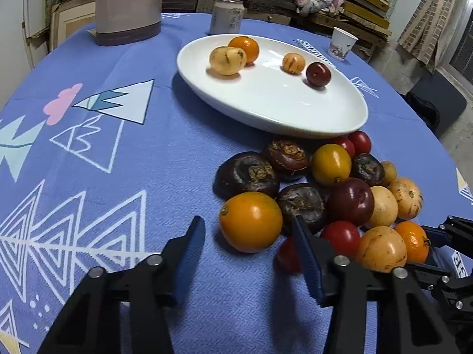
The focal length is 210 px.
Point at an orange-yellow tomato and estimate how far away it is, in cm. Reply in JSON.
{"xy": [250, 217], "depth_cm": 11.1}
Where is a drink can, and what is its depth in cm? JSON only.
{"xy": [228, 12], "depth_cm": 33.0}
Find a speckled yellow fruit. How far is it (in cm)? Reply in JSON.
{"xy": [228, 61], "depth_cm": 22.4}
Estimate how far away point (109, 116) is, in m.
0.18
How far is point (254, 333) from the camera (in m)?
0.10
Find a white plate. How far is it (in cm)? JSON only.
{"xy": [269, 99], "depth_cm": 24.1}
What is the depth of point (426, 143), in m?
0.32
